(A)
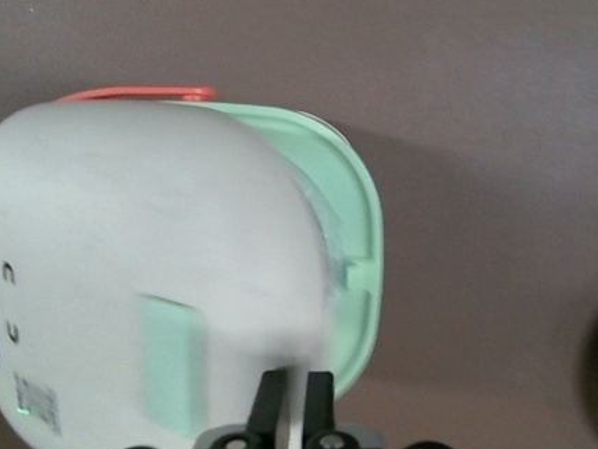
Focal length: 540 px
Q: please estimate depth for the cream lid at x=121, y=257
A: About 17.4 cm
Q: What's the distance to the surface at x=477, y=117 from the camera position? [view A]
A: About 39.0 cm
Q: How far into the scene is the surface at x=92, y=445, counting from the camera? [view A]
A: About 19.8 cm
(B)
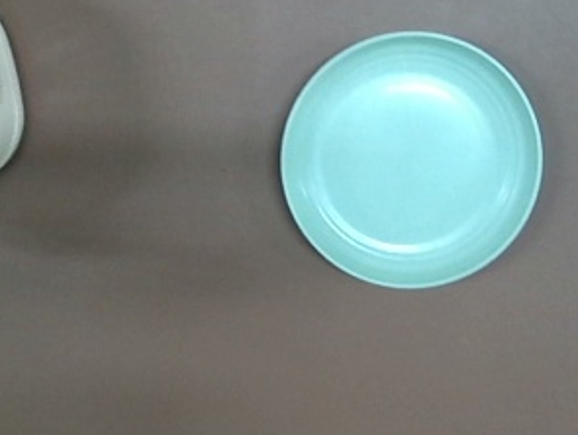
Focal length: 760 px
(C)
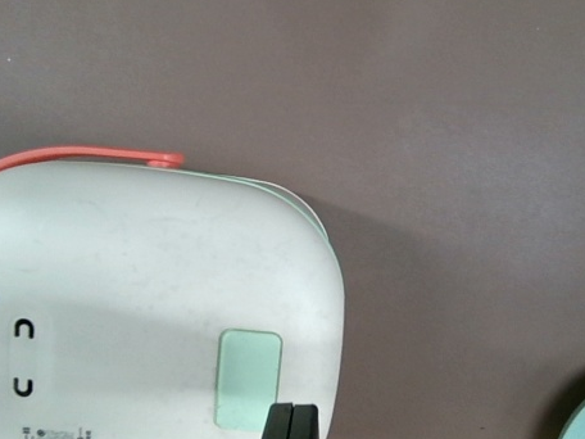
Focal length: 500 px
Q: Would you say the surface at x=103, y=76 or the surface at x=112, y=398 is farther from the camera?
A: The surface at x=103, y=76
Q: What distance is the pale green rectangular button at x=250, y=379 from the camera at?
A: About 20.4 cm
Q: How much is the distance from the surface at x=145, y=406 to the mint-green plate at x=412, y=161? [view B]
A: About 31.3 cm
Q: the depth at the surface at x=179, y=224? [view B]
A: About 62.7 cm
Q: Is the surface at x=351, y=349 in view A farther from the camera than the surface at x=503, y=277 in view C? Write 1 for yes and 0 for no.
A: 0
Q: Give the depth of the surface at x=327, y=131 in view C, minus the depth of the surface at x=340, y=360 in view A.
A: 10.5 cm
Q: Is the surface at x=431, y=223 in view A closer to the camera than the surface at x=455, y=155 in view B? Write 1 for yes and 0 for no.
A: 1
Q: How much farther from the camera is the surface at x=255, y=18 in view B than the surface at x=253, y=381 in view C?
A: 38.1 cm
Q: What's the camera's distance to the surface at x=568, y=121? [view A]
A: About 38.5 cm
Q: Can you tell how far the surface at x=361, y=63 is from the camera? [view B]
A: About 57.0 cm
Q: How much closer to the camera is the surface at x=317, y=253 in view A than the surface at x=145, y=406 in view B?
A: 50.3 cm
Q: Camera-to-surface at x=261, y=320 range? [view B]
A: About 63.9 cm
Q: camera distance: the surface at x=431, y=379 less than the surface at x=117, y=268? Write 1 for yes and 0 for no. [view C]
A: 0
